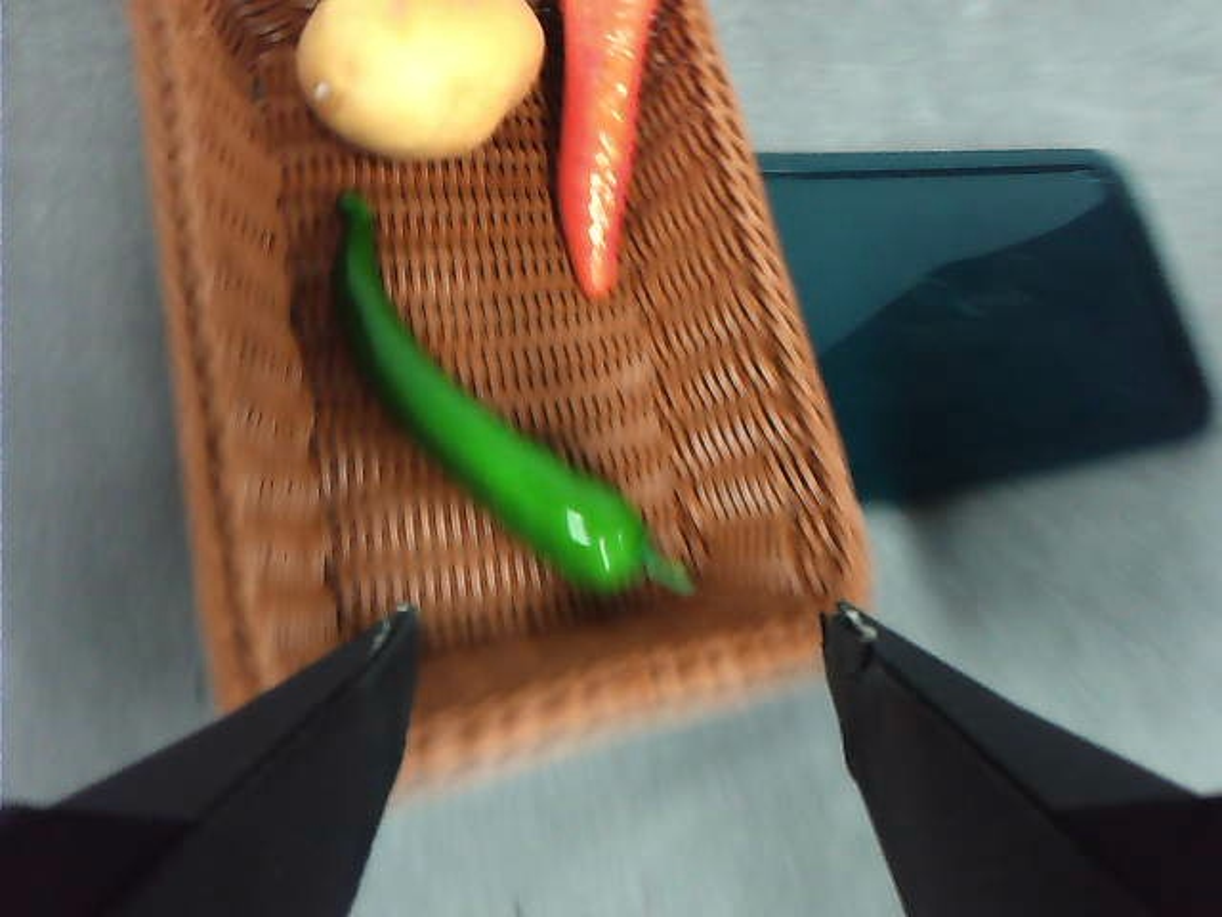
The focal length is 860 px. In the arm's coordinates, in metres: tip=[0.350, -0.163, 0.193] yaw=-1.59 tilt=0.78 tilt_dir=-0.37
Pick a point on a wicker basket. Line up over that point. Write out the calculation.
Wicker basket: pixel (676, 386)
Going straight down, the gripper lands at: (491, 702)
Error right in the image ≈ 0.071 m
Error up in the image ≈ 0.120 m
Image right, in the arm's axes = (cos(yaw), sin(yaw)) = (cos(-1.59), sin(-1.59)) = (-0.019, -1.000)
Image up, in the arm's axes = (-sin(yaw), cos(yaw)) = (1.000, -0.019)
Move = error right * image right + error up * image up = 0.071 * (-0.019, -1.000) + 0.120 * (1.000, -0.019) = (0.119, -0.073) m
Goal = tip + move = (0.350, -0.163) + (0.119, -0.073) = (0.469, -0.236) m
Length of the move = sqrt(0.119^2 + (-0.073)^2) = 0.140 m
Lined up to begin with (within 0.02 m)? 0.140 >= 0.02, so no
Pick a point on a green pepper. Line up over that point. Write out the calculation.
Green pepper: pixel (579, 524)
Going straight down, the gripper lands at: (491, 702)
Error right in the image ≈ 0.027 m
Error up in the image ≈ 0.056 m
Image right, in the arm's axes = (cos(yaw), sin(yaw)) = (cos(-1.59), sin(-1.59)) = (-0.019, -1.000)
Image up, in the arm's axes = (-sin(yaw), cos(yaw)) = (1.000, -0.019)
Move = error right * image right + error up * image up = 0.027 * (-0.019, -1.000) + 0.056 * (1.000, -0.019) = (0.055, -0.028) m
Goal = tip + move = (0.350, -0.163) + (0.055, -0.028) = (0.405, -0.191) m
Length of the move = sqrt(0.055^2 + (-0.028)^2) = 0.062 m
Lined up to begin with (within 0.02 m)? 0.062 >= 0.02, so no
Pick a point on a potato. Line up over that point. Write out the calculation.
Potato: pixel (409, 77)
Going straight down, the gripper lands at: (491, 702)
Error right in the image ≈ -0.038 m
Error up in the image ≈ 0.192 m
Image right, in the arm's axes = (cos(yaw), sin(yaw)) = (cos(-1.59), sin(-1.59)) = (-0.019, -1.000)
Image up, in the arm's axes = (-sin(yaw), cos(yaw)) = (1.000, -0.019)
Move = error right * image right + error up * image up = -0.038 * (-0.019, -1.000) + 0.192 * (1.000, -0.019) = (0.193, 0.034) m
Goal = tip + move = (0.350, -0.163) + (0.193, 0.034) = (0.543, -0.129) m
Length of the move = sqrt(0.193^2 + 0.034^2) = 0.196 m
Lined up to begin with (within 0.02 m)? 0.196 >= 0.02, so no
